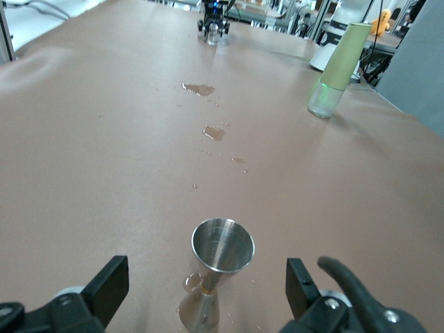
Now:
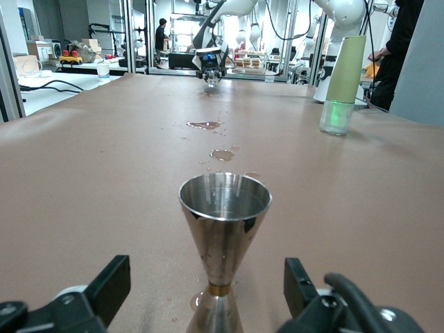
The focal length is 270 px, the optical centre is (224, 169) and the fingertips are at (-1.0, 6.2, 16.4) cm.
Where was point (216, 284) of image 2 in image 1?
[207, 288]
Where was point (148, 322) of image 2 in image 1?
[148, 298]
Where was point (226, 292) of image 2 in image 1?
[213, 292]
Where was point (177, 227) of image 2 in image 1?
[174, 214]
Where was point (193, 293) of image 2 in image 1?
[185, 276]
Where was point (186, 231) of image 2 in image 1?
[181, 218]
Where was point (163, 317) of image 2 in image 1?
[161, 294]
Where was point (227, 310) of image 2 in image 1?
[212, 302]
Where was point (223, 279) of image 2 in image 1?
[212, 288]
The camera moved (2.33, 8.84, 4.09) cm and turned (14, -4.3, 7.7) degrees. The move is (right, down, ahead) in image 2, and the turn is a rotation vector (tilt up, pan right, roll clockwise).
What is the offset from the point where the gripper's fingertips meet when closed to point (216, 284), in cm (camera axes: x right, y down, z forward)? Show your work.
In image 1: (207, 288)
Lens distortion: small
With the camera's turn undone = (207, 288) rotated by (-14, 4.3, -7.7) degrees = (250, 378)
Shift in y = 378 - 284 = 94 px
Pixels from centre = 378 - 169 = 209 px
Depth = (focal length × move down - pixels from centre × move ahead) / shift = (270 × 8.84 - 209 × 4.09) / 94 = (2386.8 - 854.81) / 94 = 1531.99 / 94 = 16.3 cm
Right of the camera = (x - centre x) × depth / focal length = (216 - 224) × 16.3 / 270 = -0.5 cm
Down from the camera = (y - centre y) × depth / focal length = (284 - 169) × 16.3 / 270 = 6.9 cm
Offset = (right, down, depth) - fingertips = (-0.5, 6.9, 16.3) - (-1.0, 6.2, 16.4) = (0.5, 0.7, -0.1) cm
Between the fingers? yes
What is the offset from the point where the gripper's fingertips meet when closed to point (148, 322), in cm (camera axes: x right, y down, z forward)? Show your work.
In image 1: (148, 298)
Lens distortion: small
With the camera's turn undone = (148, 298) rotated by (-14, 4.3, -7.7) degrees = (184, 398)
Shift in y = 398 - 322 = 76 px
Pixels from centre = 398 - 169 = 229 px
Depth = (focal length × move down - pixels from centre × move ahead) / shift = (270 × 8.84 - 229 × 4.09) / 76 = (2386.8 - 936.61) / 76 = 1450.19 / 76 = 19.1 cm
Right of the camera = (x - centre x) × depth / focal length = (148 - 224) × 19.1 / 270 = -5.4 cm
Down from the camera = (y - centre y) × depth / focal length = (322 - 169) × 19.1 / 270 = 10.8 cm
Offset = (right, down, depth) - fingertips = (-5.4, 10.8, 19.1) - (-1.0, 6.2, 16.4) = (-4.4, 4.6, 2.7) cm
Between the fingers? no
